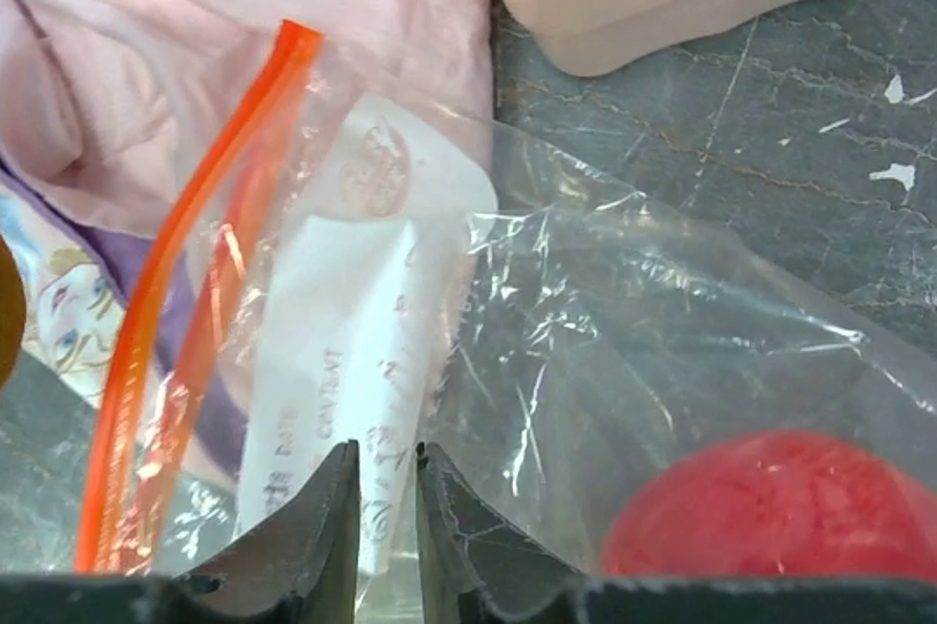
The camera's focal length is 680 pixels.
Would turning the camera to the left make the red fake fruit at pixel [779, 501] drift toward the edge of the frame? Yes
If this photo were printed and then turned round through a half circle, which side would the red fake fruit at pixel [779, 501] be on, left or right? Left
